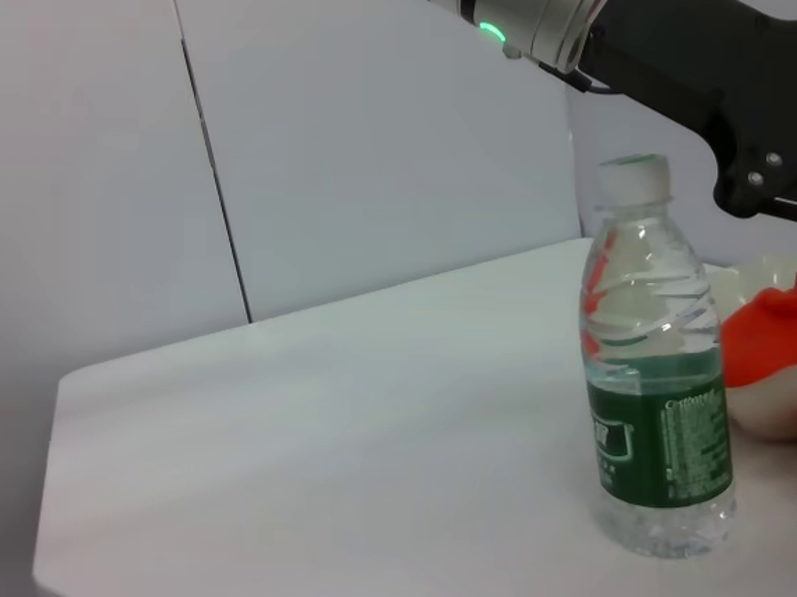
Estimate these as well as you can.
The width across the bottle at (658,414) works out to 59 mm.
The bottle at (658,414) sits 369 mm from the camera.
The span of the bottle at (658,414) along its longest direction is 181 mm.
